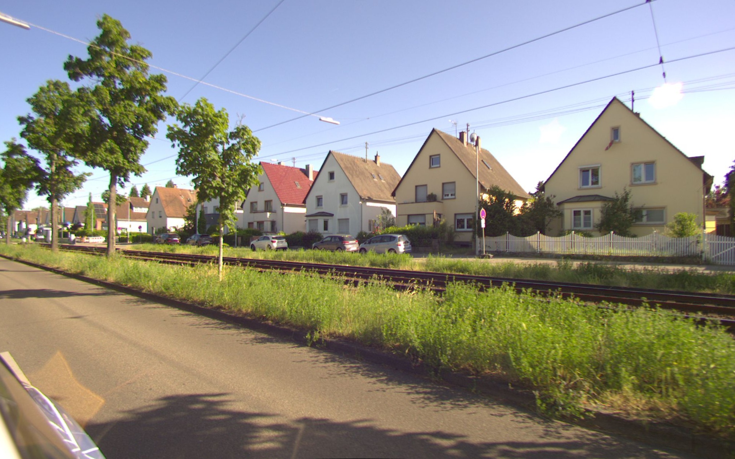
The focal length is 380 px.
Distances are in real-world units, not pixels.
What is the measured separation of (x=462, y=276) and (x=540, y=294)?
14.9ft

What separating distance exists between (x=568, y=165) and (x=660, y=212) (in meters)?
6.20

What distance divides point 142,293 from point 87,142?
9.44 m

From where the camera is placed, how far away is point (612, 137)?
1010 inches

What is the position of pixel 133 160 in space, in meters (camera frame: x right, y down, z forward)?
(-9.05, -2.61, 15.13)

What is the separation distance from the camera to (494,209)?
25.4 metres

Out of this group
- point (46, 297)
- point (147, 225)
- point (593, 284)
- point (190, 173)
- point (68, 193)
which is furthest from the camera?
point (147, 225)

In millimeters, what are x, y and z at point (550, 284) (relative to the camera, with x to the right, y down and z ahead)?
(5656, 1634, 11432)

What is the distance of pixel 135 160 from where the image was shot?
1515 centimetres

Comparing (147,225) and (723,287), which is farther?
(147,225)

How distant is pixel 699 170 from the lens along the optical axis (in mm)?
22504

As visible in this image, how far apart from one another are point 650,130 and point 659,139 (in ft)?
2.50

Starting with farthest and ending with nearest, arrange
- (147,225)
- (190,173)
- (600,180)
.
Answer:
1. (147,225)
2. (600,180)
3. (190,173)

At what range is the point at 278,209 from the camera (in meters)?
49.6

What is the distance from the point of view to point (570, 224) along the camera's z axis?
25812 millimetres

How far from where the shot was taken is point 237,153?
29.9 ft

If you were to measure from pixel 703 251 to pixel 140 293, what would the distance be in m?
23.1

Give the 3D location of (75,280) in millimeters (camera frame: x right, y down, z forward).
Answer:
(-9733, 1734, 12997)

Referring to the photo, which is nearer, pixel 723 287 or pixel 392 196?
pixel 723 287

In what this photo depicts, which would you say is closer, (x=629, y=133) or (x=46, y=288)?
(x=46, y=288)

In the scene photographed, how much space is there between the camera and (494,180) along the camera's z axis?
36212 millimetres

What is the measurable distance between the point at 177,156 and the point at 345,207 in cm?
3260

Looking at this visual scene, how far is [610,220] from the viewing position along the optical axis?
23.5 m
